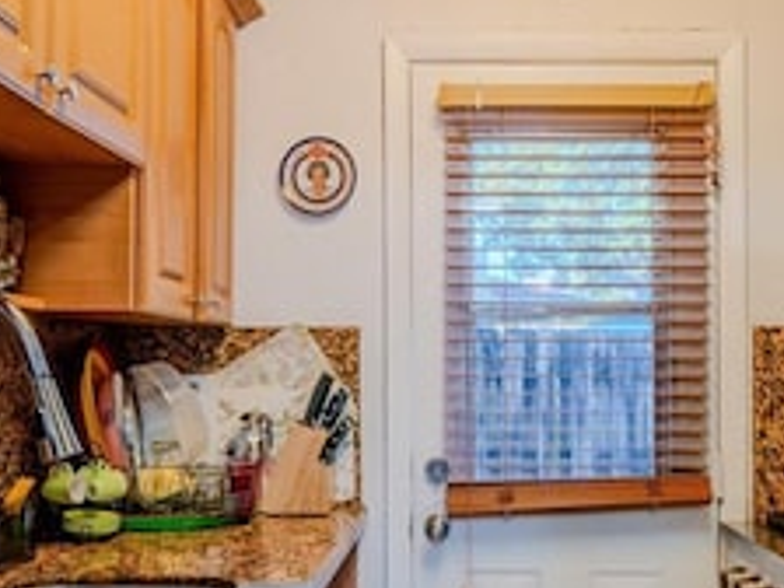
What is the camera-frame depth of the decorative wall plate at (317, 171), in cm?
245.7
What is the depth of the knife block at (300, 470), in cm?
238.1
